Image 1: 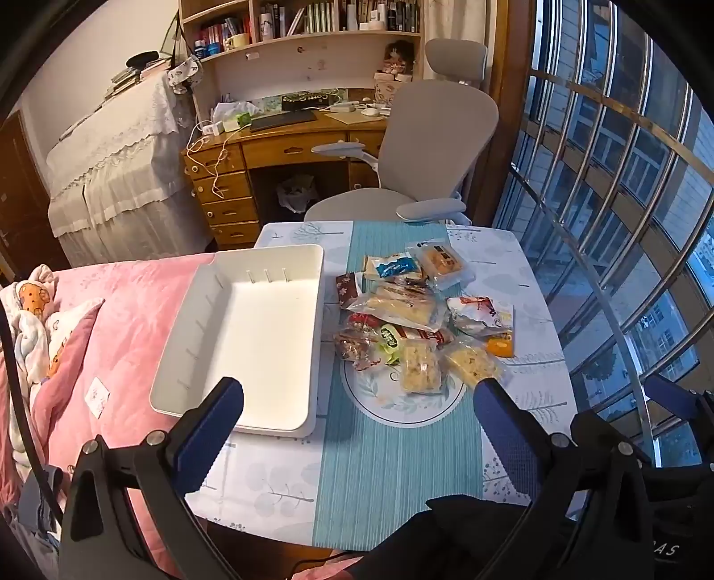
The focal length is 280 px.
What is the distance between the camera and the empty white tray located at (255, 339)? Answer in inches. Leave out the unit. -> 18.6
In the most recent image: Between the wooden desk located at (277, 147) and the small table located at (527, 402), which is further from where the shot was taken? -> wooden desk
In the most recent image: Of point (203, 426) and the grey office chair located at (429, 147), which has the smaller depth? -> point (203, 426)
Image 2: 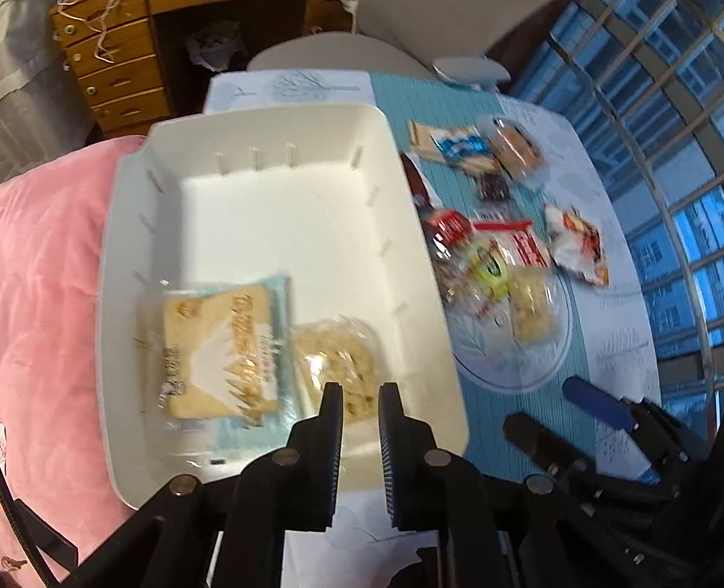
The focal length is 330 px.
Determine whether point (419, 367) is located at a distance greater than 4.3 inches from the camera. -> yes
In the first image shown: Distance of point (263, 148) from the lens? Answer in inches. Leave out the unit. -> 42.3
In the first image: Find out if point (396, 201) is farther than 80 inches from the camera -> no
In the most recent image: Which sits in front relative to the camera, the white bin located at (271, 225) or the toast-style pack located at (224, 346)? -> toast-style pack
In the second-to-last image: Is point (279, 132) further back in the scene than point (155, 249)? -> no
